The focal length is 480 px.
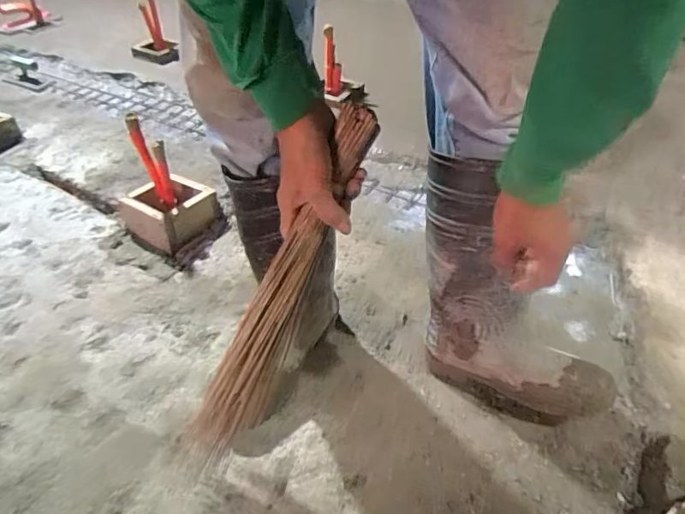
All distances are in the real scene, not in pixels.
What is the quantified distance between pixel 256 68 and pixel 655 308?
830 mm

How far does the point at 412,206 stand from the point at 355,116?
696 mm

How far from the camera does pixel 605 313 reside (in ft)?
2.976

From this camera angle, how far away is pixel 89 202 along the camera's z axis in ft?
3.901

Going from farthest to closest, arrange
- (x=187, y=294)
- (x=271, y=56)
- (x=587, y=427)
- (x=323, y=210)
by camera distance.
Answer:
(x=187, y=294)
(x=587, y=427)
(x=323, y=210)
(x=271, y=56)

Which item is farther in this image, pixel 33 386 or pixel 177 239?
pixel 177 239

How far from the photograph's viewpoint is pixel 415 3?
51.2 centimetres

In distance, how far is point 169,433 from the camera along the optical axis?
0.722 m

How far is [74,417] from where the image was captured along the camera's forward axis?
742 millimetres

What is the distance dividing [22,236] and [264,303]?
84.7 centimetres

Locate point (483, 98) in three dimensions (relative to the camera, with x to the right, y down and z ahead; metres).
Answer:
(0.157, -0.177, 0.535)

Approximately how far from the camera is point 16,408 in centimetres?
75.2

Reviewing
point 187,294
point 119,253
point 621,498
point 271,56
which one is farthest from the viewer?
point 119,253

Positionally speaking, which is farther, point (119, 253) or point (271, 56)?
point (119, 253)

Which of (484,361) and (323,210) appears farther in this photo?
(484,361)

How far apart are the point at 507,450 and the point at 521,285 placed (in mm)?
295

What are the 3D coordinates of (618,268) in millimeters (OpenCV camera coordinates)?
(561, 23, 977)

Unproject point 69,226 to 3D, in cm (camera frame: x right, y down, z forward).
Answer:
(-62.7, -7.0, 110.5)

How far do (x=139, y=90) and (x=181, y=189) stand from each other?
0.750 meters

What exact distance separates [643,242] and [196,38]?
966 millimetres

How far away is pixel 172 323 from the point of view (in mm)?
882

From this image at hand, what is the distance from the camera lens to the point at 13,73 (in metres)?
1.803

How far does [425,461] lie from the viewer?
0.692 metres
